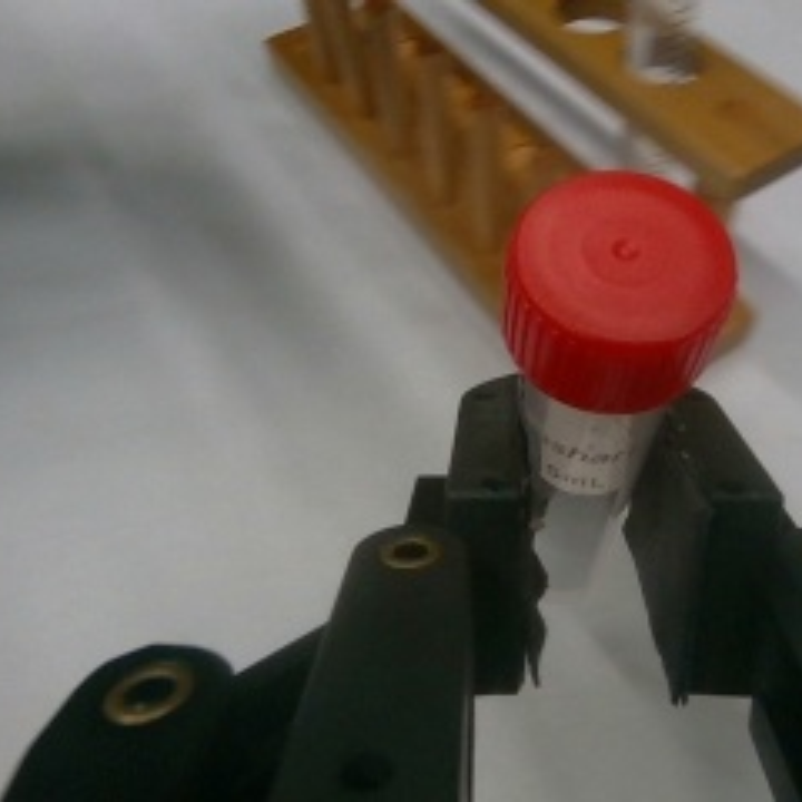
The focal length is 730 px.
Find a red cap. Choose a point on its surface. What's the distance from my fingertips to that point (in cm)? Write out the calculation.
Where the fingertips would meet: at (567, 442), depth ~ 11.2 cm
Red cap: at (623, 262), depth ~ 5.3 cm
Forward = object depth - fingertip depth = 5.3 - 11.2 = -5.9 cm
Right of the fingertips ~ -0.1 cm
Down from the fingertips ~ -1.7 cm
Straight-line distance = sqrt(forward**2 + right**2 + down**2) = sqrt((-5.9)**2 + (-0.1)**2 + (-1.7)**2) = 6.1 cm
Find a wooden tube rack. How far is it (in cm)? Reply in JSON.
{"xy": [730, 121], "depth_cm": 17.9}
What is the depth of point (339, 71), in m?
0.298
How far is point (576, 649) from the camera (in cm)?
19.2
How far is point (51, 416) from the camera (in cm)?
23.0
